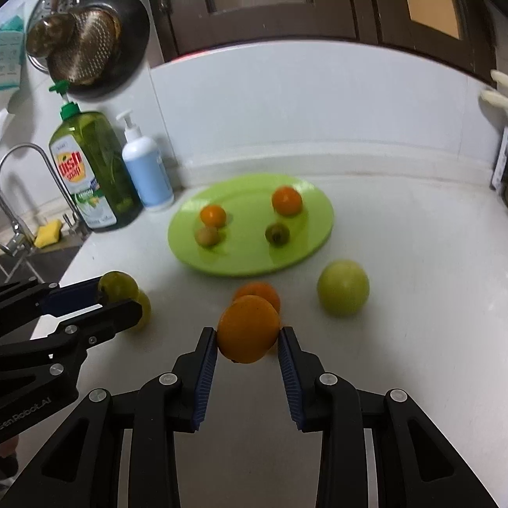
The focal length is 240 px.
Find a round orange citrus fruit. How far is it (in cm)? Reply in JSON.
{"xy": [249, 329], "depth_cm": 10.9}
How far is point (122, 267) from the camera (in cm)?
31.2
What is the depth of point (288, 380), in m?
0.086
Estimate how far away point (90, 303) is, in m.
0.141
